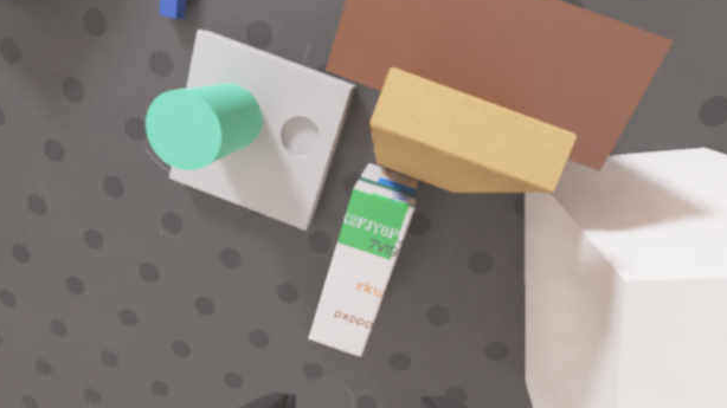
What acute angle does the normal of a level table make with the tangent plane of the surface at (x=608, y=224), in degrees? 0°
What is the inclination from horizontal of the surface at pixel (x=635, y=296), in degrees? 0°
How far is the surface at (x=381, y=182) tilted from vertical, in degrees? 0°
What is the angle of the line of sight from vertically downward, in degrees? 19°
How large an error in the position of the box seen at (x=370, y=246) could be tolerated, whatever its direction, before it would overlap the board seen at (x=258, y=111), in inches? 0.8 inches
